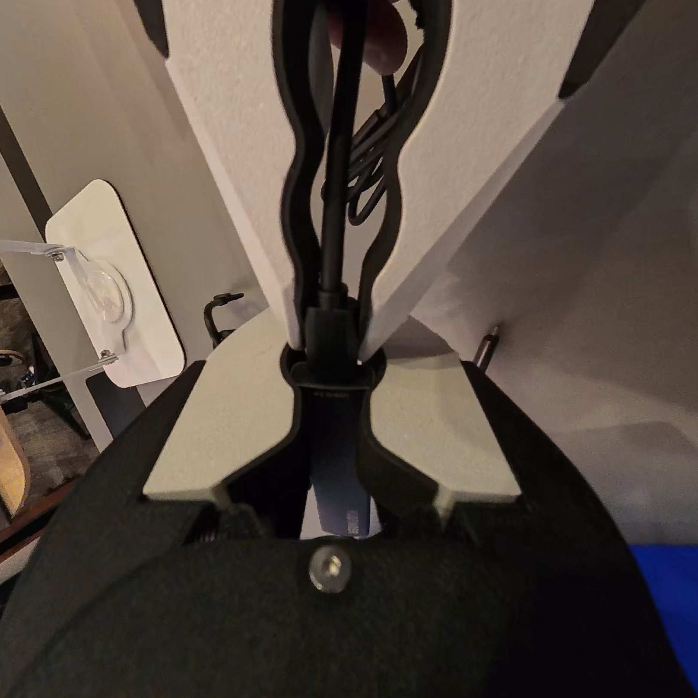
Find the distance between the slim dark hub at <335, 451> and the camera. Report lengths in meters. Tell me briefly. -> Looks like 0.110 m.
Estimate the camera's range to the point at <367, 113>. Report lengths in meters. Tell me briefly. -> The camera is 0.222 m from the point at <367, 113>.
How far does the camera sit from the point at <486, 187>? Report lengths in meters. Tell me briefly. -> Roughly 0.060 m.
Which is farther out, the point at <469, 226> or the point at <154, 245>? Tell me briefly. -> The point at <154, 245>, I'd say.
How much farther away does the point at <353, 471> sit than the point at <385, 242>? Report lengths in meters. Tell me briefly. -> 0.045 m farther.
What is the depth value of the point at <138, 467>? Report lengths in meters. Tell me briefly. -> Close to 0.066 m.
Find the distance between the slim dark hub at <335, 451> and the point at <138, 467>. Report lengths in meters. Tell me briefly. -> Straight line: 0.057 m.
